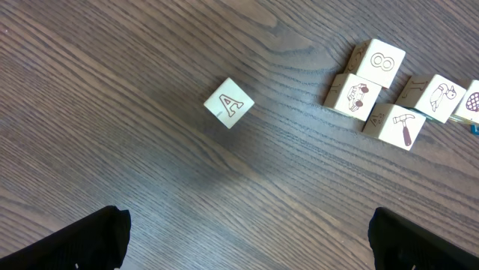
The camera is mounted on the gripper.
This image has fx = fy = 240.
[request] How wide does the hand have to open to take the lettered cube at <353, 94>, in cm? Return JSON.
[reply] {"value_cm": 3.6}
[request] Does a 1 centimetre opening suffice to grasp the cream cube at <228, 103> across its width? Return JSON.
[reply] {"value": false}
